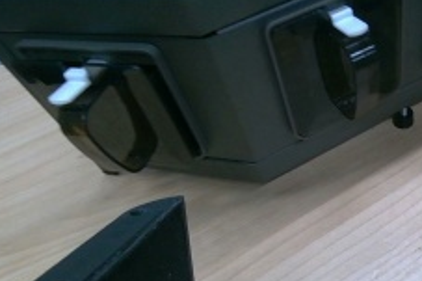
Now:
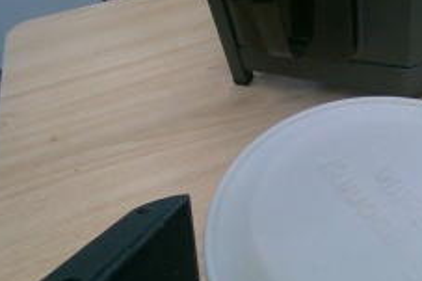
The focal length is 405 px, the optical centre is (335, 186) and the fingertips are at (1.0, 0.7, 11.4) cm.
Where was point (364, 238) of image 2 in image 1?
out of view
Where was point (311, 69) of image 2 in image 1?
[170, 164]
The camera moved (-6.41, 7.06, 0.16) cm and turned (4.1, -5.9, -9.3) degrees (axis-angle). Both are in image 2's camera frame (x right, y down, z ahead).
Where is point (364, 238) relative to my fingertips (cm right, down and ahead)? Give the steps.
In image 1: out of view, so can't triangulate
Depth by eye: about 7.3 cm
Right of the camera = (x - centre x) * depth / focal length = (364 - 335) * 7.3 / 405 = 0.5 cm
Down from the camera = (y - centre y) * depth / focal length = (238 - 186) * 7.3 / 405 = 0.9 cm
From the fingertips = (right, down, depth) - fingertips = (0.5, 0.9, 7.3) - (1.0, 0.7, 11.4) = (-0.5, 0.2, -4.1) cm
Would closing now pinch that exact spot? maybe
